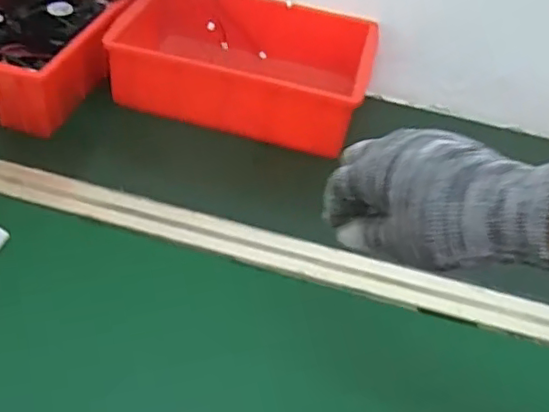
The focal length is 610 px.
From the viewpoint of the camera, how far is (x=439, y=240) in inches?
12.14

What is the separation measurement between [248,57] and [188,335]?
1.387 ft

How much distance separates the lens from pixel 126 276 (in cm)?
55.6

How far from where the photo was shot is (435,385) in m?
0.52

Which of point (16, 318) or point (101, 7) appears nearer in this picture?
point (16, 318)

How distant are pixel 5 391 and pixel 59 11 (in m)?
0.44

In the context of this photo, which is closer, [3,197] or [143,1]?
[3,197]

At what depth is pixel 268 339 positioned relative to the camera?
55.7 cm

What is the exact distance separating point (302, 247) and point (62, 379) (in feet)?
0.81

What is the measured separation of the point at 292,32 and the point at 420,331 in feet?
1.46

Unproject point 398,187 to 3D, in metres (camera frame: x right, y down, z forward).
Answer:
(0.064, -0.010, 0.316)

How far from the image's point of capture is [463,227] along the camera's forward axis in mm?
299

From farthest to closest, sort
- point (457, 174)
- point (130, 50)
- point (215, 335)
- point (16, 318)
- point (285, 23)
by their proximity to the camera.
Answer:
point (285, 23)
point (130, 50)
point (215, 335)
point (16, 318)
point (457, 174)

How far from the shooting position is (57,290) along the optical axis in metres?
0.53

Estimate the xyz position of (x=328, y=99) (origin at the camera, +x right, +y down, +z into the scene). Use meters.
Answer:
(0.058, -0.115, 0.660)

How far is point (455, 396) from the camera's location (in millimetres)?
509

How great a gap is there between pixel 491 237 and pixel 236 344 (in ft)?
1.04

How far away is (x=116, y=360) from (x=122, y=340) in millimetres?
18

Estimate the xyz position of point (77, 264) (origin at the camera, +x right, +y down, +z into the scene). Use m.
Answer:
(-0.179, 0.053, 0.546)

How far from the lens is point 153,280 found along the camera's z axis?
1.839 feet

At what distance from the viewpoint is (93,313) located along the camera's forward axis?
0.53m

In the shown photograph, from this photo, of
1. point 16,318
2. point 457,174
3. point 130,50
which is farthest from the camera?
point 130,50

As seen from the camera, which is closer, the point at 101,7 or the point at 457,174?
the point at 457,174
